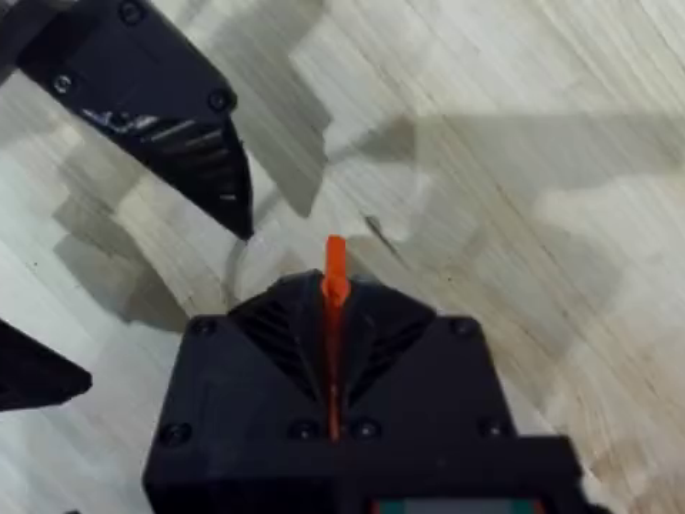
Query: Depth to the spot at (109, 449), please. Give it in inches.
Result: 13.6 inches
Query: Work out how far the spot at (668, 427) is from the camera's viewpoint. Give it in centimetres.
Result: 30.1 centimetres
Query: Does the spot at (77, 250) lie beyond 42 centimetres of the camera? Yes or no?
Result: no
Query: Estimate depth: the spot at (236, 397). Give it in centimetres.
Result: 13.8 centimetres
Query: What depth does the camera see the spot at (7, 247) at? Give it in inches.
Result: 12.8 inches
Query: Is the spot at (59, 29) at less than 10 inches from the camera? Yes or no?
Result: yes
